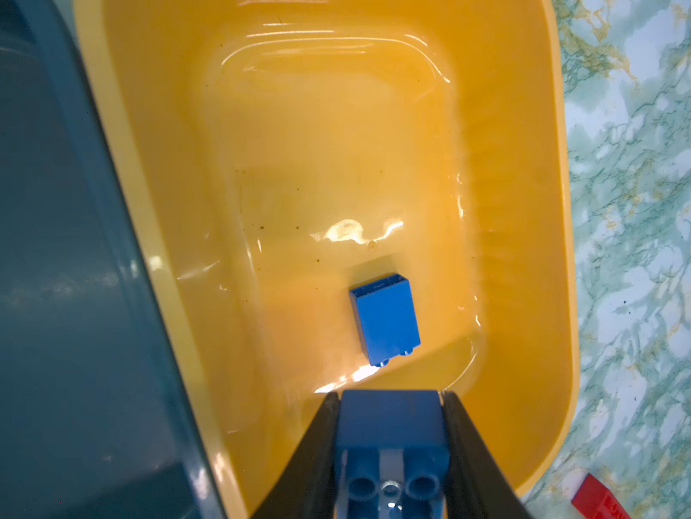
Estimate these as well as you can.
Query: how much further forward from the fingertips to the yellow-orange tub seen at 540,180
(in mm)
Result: 79
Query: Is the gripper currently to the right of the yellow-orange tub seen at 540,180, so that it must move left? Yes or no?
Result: No.
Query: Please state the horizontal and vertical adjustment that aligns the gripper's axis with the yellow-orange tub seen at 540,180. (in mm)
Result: right 76, then up 48
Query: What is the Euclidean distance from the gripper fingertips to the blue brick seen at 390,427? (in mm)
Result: 19
